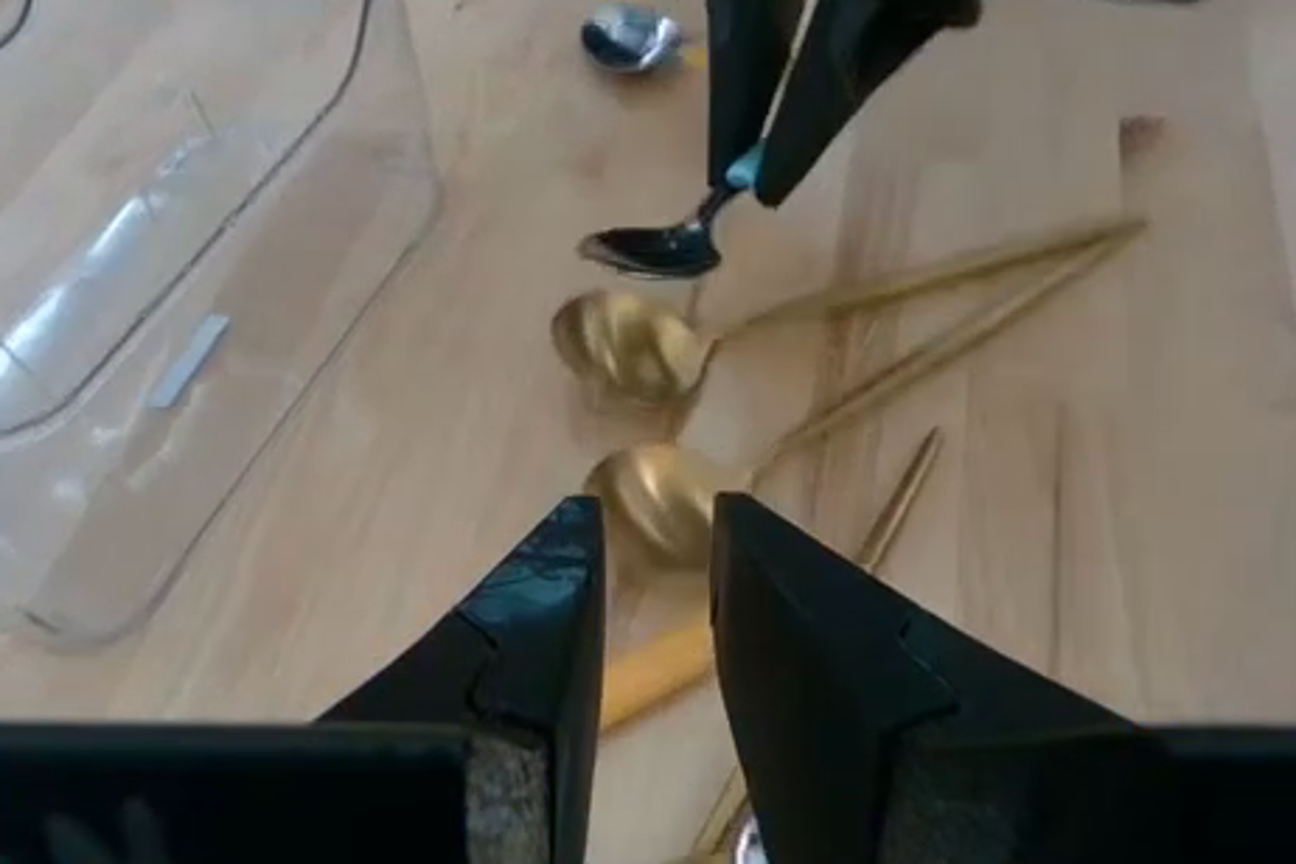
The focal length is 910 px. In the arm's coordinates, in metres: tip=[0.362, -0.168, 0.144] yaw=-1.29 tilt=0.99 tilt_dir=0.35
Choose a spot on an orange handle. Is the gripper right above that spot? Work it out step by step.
Orange handle: at (666, 666)
Spot straight below the gripper: (663, 809)
Offset right in the image ≈ 0.004 m
Offset up in the image ≈ 0.034 m
Image right, in the arm's axes = (cos(yaw), sin(yaw)) = (cos(-1.29), sin(-1.29)) = (0.277, -0.961)
Image up, in the arm's axes = (-sin(yaw), cos(yaw)) = (0.961, 0.277)
Move = offset right × image right + offset up × image up = 0.004 × (0.277, -0.961) + 0.034 × (0.961, 0.277) = (0.034, 0.006) m
Target = tip + move = (0.362, -0.168) + (0.034, 0.006) = (0.396, -0.162) m
Distance to move = √(0.034² + 0.006²) = 0.035 m
Lined up (within 0.02 m)? 0.035 ≥ 0.02, so no
